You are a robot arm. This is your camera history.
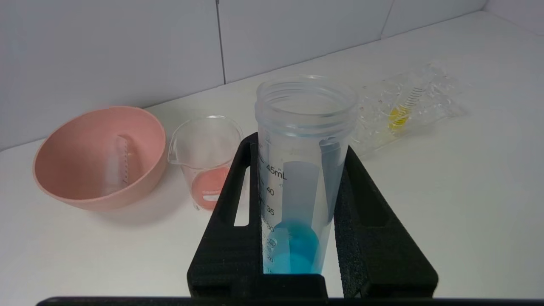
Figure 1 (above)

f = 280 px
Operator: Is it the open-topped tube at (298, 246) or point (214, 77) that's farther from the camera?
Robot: point (214, 77)
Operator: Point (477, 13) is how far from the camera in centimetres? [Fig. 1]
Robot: 75.3
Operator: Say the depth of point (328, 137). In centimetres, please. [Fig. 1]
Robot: 8.7
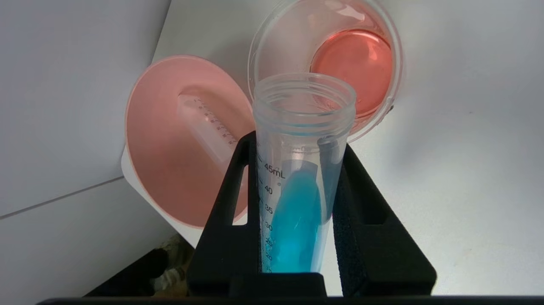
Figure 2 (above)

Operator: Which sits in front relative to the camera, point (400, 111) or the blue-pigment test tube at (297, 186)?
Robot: blue-pigment test tube at (297, 186)
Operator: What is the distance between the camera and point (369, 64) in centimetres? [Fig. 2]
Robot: 22.2
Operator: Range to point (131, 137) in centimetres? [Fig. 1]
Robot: 40.2
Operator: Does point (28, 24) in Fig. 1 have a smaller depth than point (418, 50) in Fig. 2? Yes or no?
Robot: No
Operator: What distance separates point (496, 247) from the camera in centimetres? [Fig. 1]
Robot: 35.5
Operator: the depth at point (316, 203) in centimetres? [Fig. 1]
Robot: 9.8
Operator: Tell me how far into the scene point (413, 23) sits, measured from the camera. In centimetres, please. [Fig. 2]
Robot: 20.5
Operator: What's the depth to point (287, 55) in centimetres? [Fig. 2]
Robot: 25.3
